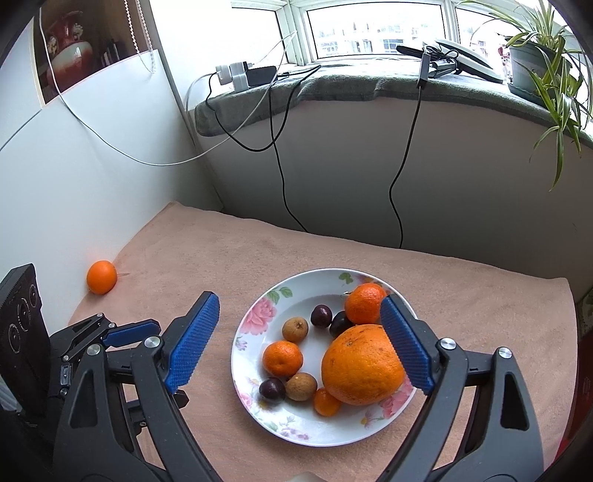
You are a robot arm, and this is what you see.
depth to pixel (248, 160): 476 mm.
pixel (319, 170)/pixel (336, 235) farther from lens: Pixel (336, 235).
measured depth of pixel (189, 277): 316 mm.
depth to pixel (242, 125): 415 mm.
